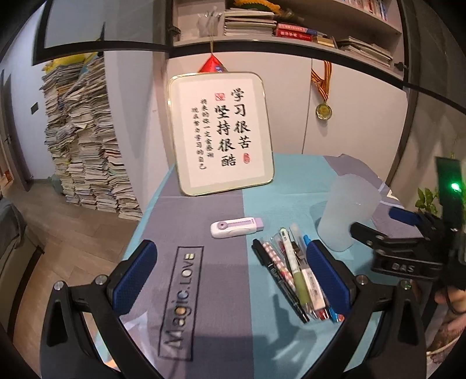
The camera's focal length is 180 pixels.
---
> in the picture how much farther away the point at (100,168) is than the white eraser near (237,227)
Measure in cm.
56.1
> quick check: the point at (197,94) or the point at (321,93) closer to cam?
point at (197,94)
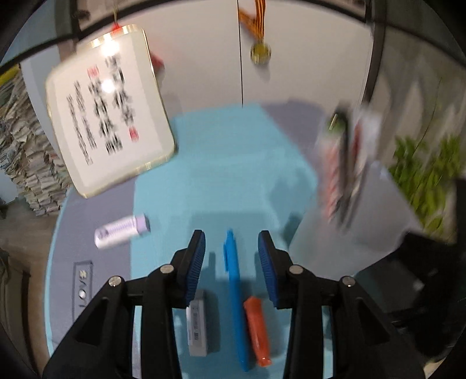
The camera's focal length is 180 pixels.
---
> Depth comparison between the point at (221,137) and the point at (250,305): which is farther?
point at (221,137)
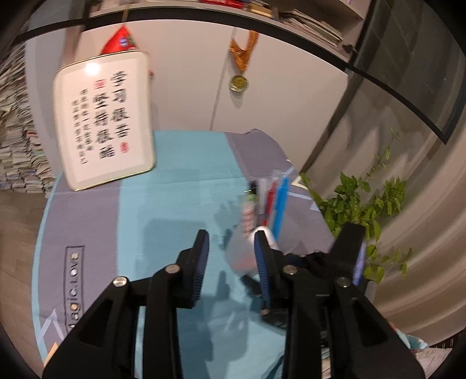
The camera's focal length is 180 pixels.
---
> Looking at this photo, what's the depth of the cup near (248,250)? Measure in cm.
19.6
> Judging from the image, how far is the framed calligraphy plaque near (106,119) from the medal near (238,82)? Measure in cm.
43.6
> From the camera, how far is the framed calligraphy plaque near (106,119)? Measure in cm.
23.5
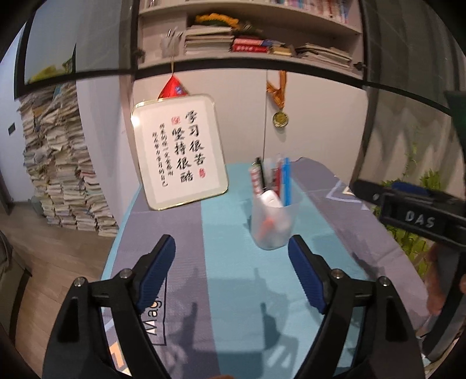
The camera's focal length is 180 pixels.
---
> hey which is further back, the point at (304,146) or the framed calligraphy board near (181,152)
point at (304,146)
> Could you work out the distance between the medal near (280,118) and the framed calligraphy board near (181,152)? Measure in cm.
44.5
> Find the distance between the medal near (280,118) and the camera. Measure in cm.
63.6
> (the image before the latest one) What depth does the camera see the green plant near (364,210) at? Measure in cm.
55.9
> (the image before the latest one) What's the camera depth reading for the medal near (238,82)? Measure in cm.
51.5
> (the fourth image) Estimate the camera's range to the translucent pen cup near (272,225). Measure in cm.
25.7
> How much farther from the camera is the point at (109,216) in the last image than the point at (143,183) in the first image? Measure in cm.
13.0
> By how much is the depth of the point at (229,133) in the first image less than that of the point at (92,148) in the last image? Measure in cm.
23.7
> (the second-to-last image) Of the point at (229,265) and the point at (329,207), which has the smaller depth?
point at (229,265)
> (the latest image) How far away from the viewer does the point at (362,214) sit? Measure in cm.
34.0
